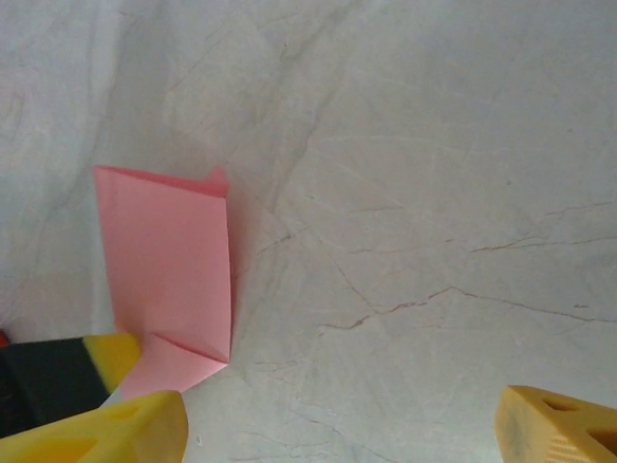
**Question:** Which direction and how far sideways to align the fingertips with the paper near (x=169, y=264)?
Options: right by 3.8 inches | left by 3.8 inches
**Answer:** left by 3.8 inches

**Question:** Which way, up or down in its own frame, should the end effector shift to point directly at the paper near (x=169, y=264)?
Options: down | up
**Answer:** down

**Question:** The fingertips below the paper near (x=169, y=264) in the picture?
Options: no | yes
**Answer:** yes

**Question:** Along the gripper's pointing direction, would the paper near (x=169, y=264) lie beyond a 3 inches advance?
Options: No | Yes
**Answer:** Yes

